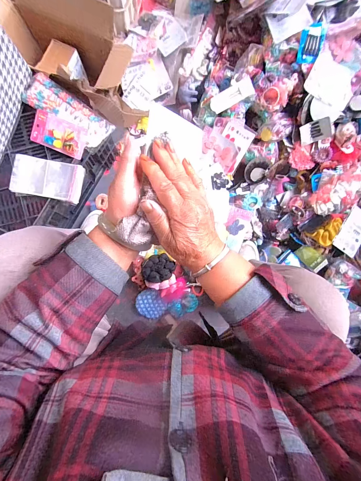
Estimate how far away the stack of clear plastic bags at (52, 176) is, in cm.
60.2
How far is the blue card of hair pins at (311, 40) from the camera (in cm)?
66.3
